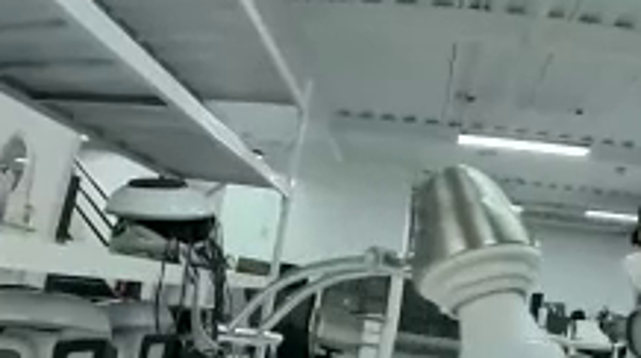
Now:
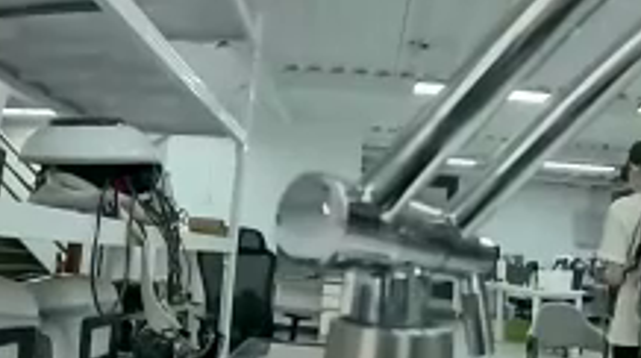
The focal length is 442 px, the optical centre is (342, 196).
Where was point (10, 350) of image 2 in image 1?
[87, 355]
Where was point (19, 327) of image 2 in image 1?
[95, 338]
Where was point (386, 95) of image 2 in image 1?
[434, 141]
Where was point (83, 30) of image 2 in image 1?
[158, 115]
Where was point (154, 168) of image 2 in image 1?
[209, 221]
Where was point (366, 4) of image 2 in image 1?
[413, 60]
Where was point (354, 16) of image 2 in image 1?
[402, 70]
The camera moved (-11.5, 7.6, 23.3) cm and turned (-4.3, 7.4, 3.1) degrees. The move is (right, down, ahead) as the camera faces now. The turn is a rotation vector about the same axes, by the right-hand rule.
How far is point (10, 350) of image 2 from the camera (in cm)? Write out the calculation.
In image 1: (87, 355)
Lens distortion: too large to triangulate
Estimated depth ≈ 70.9 cm
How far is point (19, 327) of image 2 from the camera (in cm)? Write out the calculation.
In image 1: (95, 338)
Lens distortion: too large to triangulate
Estimated depth ≈ 73.6 cm
